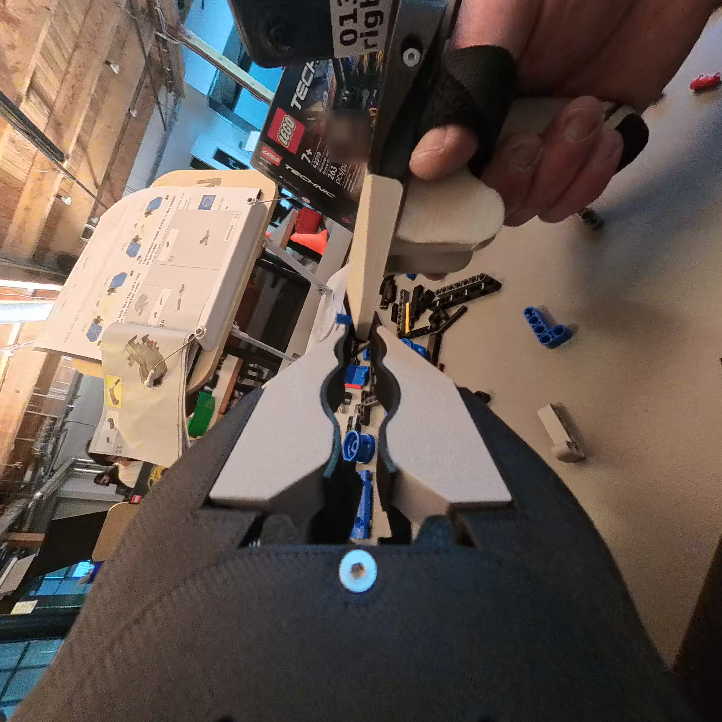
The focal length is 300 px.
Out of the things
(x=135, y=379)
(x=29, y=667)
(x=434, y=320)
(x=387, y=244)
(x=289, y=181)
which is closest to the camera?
(x=387, y=244)

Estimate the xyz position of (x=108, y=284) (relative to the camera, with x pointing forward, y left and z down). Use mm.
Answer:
(436, 363, -111)

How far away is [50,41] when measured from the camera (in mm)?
3471

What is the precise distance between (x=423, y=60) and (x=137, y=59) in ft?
24.950

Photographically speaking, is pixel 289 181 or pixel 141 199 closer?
pixel 289 181

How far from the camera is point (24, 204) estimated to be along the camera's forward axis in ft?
13.203

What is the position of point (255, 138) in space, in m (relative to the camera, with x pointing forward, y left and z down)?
(4.216, 1.473, -3.101)

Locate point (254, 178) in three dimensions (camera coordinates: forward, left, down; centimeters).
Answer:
(43.6, 15.3, -26.3)

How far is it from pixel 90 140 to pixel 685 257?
729.8cm

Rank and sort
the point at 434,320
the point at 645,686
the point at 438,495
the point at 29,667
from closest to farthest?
the point at 645,686
the point at 438,495
the point at 434,320
the point at 29,667

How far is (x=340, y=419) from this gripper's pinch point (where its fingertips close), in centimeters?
24.1

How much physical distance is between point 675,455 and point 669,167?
148 mm

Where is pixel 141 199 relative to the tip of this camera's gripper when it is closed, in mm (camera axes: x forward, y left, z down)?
(325, 346, -239)

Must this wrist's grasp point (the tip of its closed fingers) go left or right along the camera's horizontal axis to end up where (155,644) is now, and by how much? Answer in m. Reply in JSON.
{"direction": "left", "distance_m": 0.028}

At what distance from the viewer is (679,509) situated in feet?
0.388

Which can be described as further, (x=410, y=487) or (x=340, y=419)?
(x=340, y=419)

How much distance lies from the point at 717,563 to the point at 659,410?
0.186ft

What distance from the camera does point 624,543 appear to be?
0.128 meters

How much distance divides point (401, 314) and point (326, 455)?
26.1 centimetres

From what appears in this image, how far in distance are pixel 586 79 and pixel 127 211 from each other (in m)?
0.598

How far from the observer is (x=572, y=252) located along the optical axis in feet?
0.621

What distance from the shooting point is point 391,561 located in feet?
0.165

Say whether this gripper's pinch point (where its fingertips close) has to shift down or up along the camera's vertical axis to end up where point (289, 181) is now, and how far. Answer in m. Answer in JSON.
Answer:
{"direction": "up", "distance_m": 0.188}

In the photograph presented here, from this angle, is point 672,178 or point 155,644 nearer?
point 155,644

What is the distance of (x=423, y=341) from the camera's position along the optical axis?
28.7 cm

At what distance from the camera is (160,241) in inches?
17.07

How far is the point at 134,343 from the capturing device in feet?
1.204
